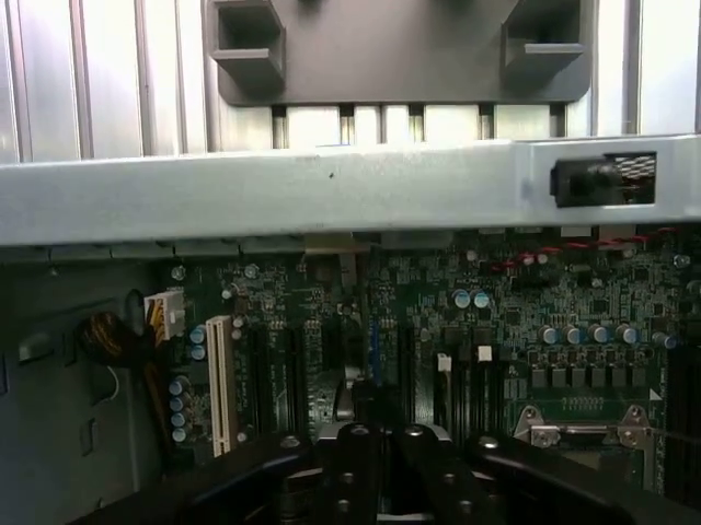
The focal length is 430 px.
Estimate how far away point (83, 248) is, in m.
0.130
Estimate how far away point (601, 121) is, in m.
0.239
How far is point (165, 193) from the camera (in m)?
0.086
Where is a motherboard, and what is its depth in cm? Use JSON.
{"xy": [533, 334], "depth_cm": 23.0}
